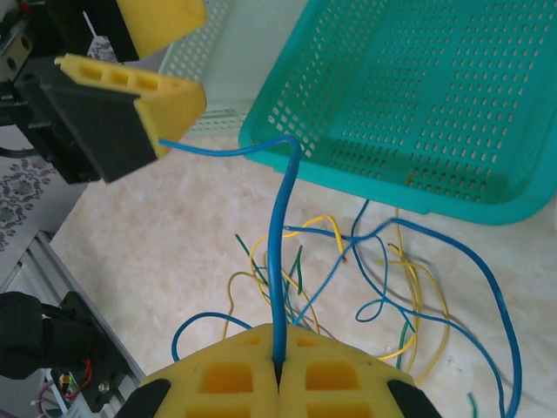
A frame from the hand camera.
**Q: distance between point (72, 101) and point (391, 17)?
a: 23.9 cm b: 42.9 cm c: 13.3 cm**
b

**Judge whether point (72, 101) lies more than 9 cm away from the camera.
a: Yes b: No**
a

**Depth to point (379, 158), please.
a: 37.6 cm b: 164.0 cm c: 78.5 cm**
a

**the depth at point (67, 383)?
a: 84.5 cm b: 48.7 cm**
b

